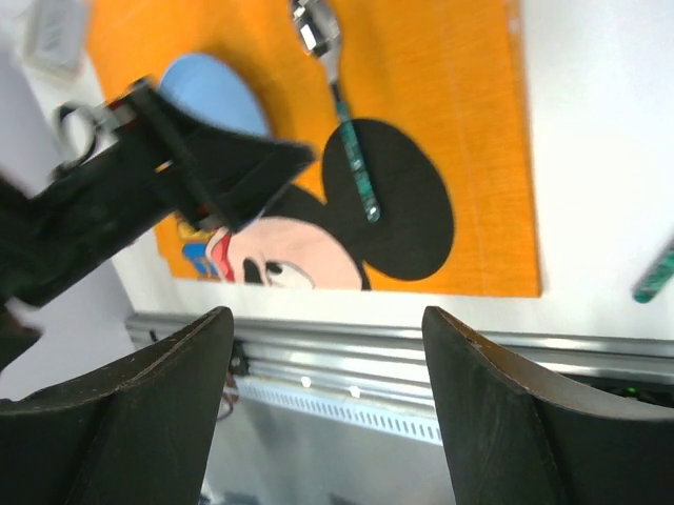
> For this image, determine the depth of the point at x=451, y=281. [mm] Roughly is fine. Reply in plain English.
The camera sees the point at x=451, y=281 at a depth of 388 millimeters.
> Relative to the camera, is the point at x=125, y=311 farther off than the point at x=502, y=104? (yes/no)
Yes.
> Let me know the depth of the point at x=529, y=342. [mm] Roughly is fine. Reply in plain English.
From the lens, the point at x=529, y=342 is about 371 millimeters away.
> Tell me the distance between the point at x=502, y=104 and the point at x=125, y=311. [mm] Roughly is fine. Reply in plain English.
In the real scene, the point at x=502, y=104 and the point at x=125, y=311 are separated by 882 millimeters, point to point.
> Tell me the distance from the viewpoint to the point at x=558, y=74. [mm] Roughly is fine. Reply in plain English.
In this image, the depth of the point at x=558, y=74 is roughly 279 millimeters.
